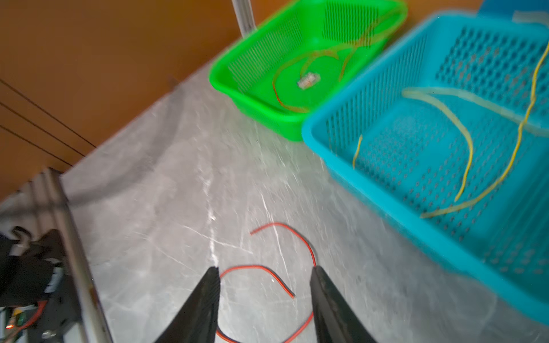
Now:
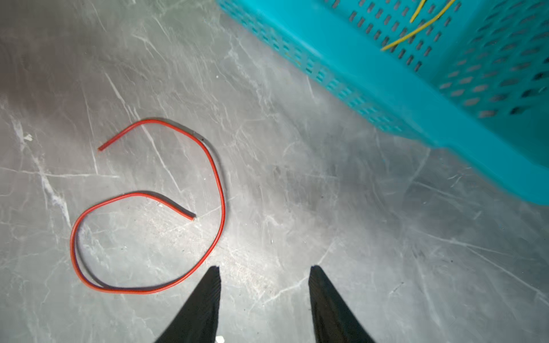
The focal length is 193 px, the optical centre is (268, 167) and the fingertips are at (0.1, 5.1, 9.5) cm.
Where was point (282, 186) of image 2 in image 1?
[362, 292]
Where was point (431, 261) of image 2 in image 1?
out of view
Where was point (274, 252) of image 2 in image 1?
out of view
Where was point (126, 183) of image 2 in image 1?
[255, 258]
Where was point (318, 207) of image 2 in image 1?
[393, 321]
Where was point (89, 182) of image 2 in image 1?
[235, 251]
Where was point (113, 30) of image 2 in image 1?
[271, 176]
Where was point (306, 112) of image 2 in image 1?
[381, 242]
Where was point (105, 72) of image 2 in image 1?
[261, 194]
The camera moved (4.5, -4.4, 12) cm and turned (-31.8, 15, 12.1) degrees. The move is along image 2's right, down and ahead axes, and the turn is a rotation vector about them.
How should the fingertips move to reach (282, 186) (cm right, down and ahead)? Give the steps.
Same point in image 1: (362, 292)
Lens distortion: small, but non-square pixels can throw off triangulation
Depth by eye ~ 17.8 cm
Right of the camera ~ 1.3 cm
Down from the camera ~ 1.6 cm
From the fingertips = (right, down, depth) - fingertips = (1.3, 1.6, 17.8) - (0.1, 5.1, 9.5) = (1.2, -3.5, 8.3) cm
Is that point where the fingertips would close? no
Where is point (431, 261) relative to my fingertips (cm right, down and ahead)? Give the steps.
Same point in image 1: out of view, so can't triangulate
Depth by eye ~ 17.8 cm
Right of the camera ~ 15.1 cm
Down from the camera ~ 8.1 cm
From the fingertips = (right, down, depth) - fingertips = (15.1, 8.1, 17.8) - (0.1, 5.1, 9.5) = (15.0, 3.0, 8.3) cm
Is that point where the fingertips would close? no
